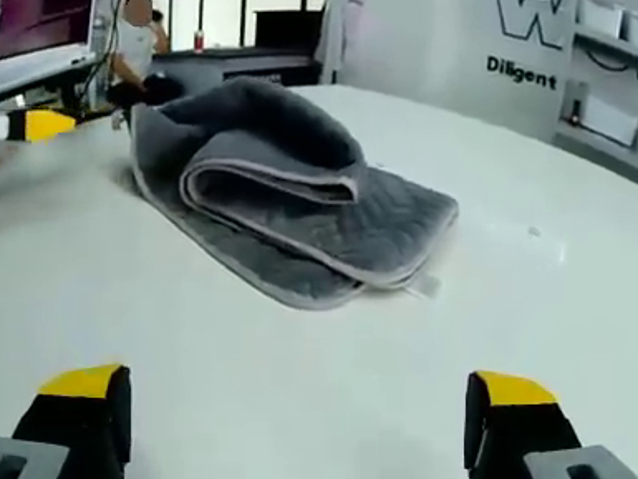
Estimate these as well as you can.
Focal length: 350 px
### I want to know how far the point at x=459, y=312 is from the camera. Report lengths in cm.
Around 22.1 centimetres

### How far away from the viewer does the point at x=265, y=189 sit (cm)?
Around 28.7 centimetres

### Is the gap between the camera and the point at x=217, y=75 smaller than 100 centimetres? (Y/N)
N

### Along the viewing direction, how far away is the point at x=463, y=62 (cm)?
Around 211.5 centimetres

